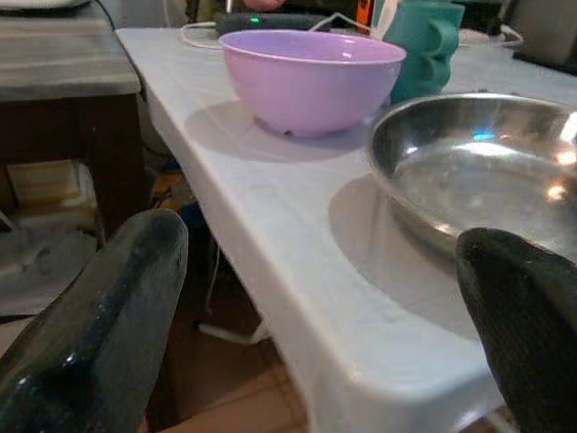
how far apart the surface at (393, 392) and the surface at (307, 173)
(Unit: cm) 16.1 cm
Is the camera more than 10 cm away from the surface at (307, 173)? Yes
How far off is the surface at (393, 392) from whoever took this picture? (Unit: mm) 142 mm
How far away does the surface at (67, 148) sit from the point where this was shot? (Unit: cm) 47.0 cm
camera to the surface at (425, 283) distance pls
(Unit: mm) 189 mm
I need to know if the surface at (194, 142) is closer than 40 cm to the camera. Yes
